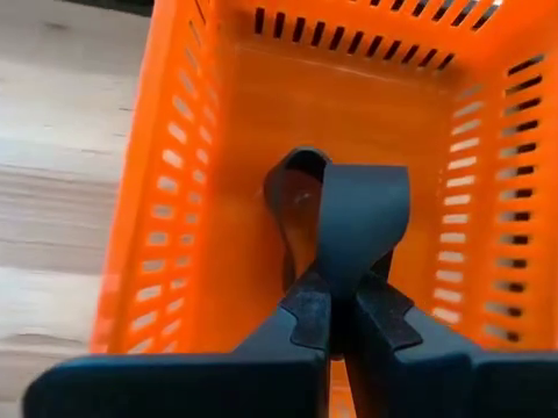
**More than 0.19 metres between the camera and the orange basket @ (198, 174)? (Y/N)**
N

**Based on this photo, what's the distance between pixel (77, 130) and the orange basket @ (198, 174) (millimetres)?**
51 millimetres

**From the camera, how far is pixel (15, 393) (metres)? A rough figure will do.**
0.13 metres

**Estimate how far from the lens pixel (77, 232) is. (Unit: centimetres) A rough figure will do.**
14 centimetres

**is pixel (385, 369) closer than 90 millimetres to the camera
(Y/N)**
Y

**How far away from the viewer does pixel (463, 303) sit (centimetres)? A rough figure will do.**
13 centimetres

